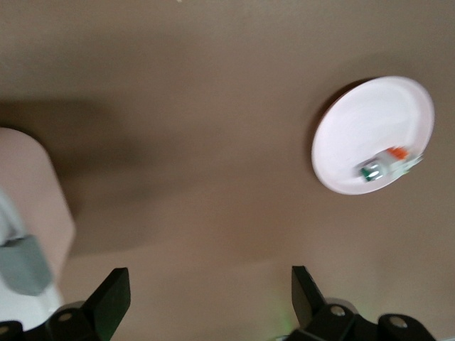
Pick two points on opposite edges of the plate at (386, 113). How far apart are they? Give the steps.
Real span ≈ 19.0 cm
Opposite edges: (322, 182), (421, 86)
Span in the image = √((421 − 322)² + (182 − 86)²) = 138 px
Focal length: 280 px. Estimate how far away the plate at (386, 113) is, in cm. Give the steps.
Depth = focal length × real span ÷ span in the image = 280 × 19.0 ÷ 138 = 38.6 cm
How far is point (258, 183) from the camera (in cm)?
43.5
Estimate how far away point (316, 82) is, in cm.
37.1
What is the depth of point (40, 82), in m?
0.322
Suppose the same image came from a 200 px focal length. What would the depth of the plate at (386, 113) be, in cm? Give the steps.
Depth = focal length × real span ÷ span in the image = 200 × 19.0 ÷ 138 = 27.5 cm
